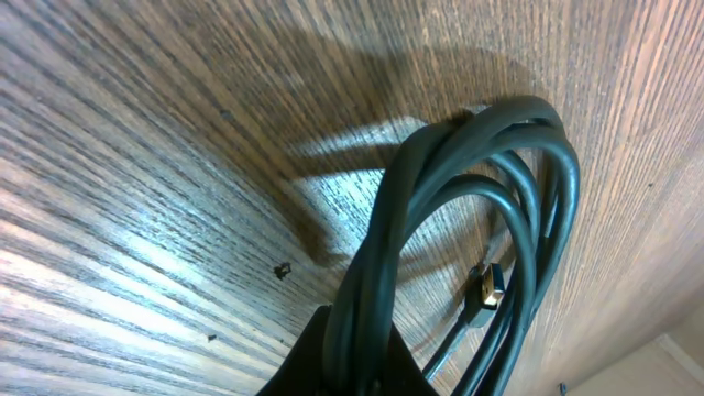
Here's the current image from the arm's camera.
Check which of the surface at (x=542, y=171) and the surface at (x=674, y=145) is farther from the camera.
The surface at (x=674, y=145)

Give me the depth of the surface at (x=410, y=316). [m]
0.145 m

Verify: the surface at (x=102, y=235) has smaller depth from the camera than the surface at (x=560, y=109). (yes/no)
Yes

